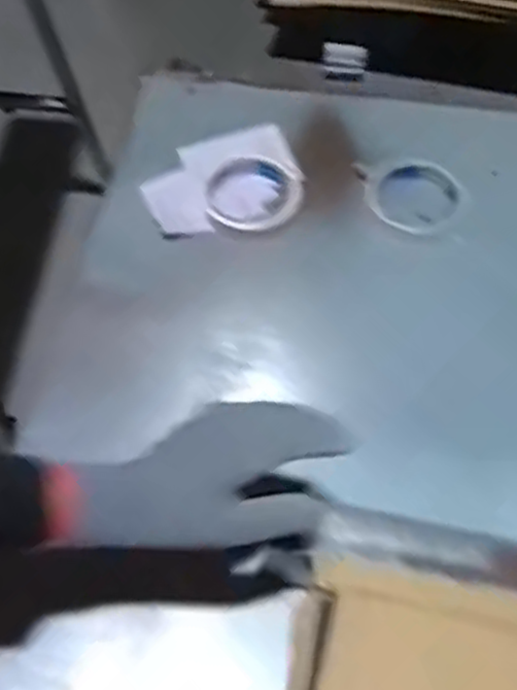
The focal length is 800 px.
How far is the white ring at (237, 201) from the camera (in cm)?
77.3
